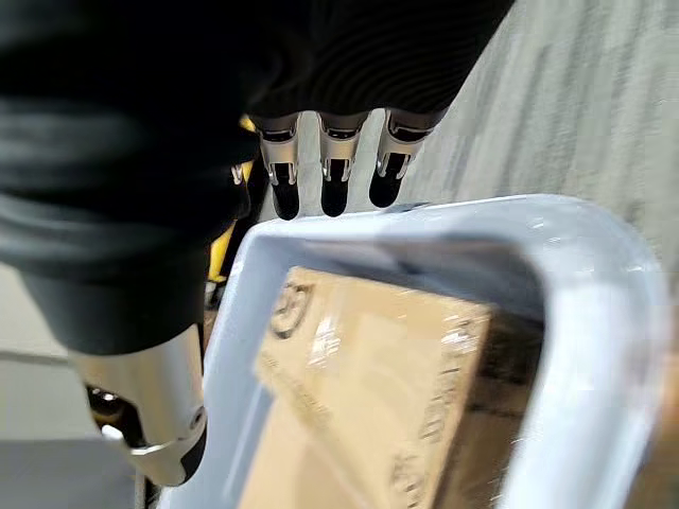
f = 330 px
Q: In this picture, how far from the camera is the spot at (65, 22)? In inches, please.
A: 1.7 inches
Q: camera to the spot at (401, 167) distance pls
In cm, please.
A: 15.4 centimetres
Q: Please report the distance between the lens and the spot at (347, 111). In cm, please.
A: 9.1 centimetres
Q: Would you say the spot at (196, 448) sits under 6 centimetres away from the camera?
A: nope
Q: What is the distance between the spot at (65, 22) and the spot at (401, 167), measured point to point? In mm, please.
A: 132 millimetres
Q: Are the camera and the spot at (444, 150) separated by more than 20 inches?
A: yep
